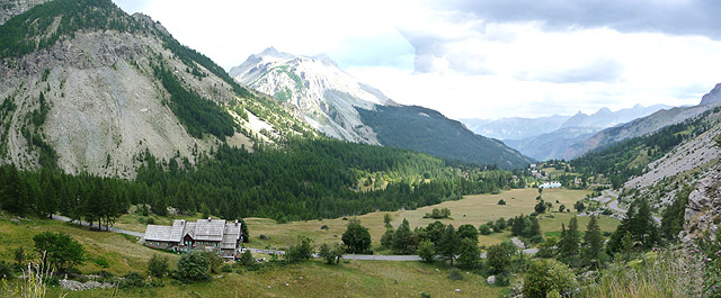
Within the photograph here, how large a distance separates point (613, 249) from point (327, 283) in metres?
52.9

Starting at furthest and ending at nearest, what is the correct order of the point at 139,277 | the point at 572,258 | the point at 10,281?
the point at 572,258
the point at 139,277
the point at 10,281

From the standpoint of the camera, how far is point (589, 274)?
53.0 meters

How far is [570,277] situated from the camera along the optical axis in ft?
153

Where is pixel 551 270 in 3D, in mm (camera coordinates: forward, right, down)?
(48531, 24712, 15746)

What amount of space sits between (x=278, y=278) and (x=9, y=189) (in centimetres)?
5336

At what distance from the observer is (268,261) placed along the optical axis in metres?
72.9

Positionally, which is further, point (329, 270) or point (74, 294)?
point (329, 270)

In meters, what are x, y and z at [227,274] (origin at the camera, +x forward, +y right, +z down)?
(61.59, -21.93, 20.72)

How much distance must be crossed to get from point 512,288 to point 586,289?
5350 centimetres

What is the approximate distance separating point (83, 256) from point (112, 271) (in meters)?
4.12

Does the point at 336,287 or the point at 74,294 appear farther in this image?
the point at 336,287

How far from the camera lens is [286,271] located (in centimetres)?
6831

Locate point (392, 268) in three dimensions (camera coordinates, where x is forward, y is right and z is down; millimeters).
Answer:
(79688, 6823, 25375)

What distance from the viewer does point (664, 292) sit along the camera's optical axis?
42.7 feet

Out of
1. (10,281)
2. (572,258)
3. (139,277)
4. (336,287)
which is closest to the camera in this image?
(10,281)

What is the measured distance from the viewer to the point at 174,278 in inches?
2201

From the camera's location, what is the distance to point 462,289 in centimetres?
6812

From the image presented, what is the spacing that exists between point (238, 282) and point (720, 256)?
5681 centimetres

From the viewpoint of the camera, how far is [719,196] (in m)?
40.2

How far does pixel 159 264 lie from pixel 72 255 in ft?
35.8

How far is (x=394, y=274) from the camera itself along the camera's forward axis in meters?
74.2
